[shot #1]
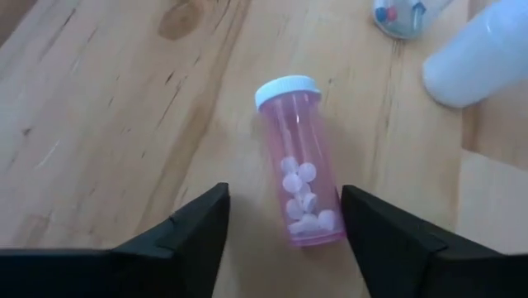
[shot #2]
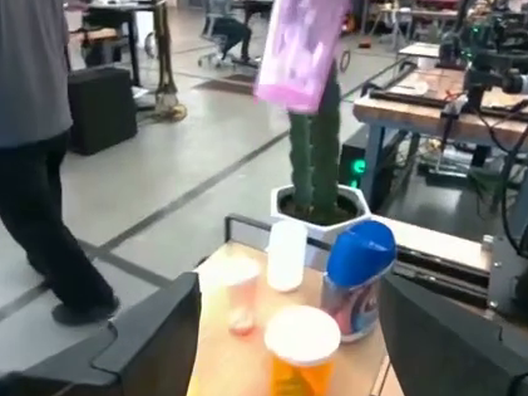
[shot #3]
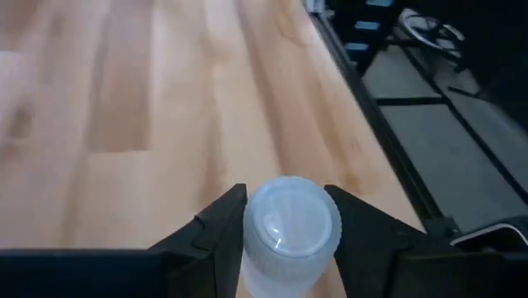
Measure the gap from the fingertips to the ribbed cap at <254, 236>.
2.7 cm
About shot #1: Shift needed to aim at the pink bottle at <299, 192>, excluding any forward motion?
right: 0.3 cm / up: 0.5 cm
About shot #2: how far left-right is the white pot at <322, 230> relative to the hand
right: 6.2 cm
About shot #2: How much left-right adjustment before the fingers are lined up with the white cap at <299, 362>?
right: 1.3 cm
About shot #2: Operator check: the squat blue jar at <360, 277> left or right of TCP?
right
